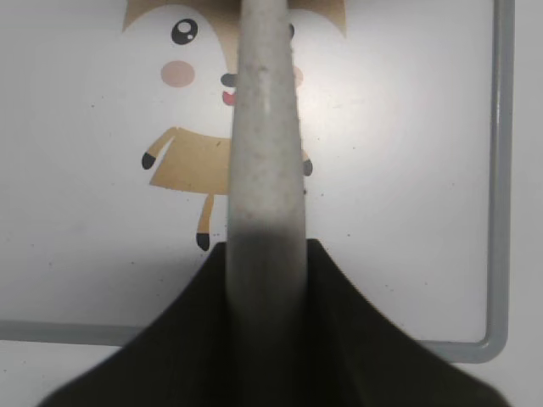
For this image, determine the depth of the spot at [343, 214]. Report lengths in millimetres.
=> 164 millimeters.
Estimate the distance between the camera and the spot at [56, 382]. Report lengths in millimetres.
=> 175 millimeters.
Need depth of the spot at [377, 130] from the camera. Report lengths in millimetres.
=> 164 millimeters.
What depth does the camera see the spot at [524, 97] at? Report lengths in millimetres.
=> 166 millimeters.
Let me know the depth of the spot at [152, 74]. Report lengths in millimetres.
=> 170 millimeters.
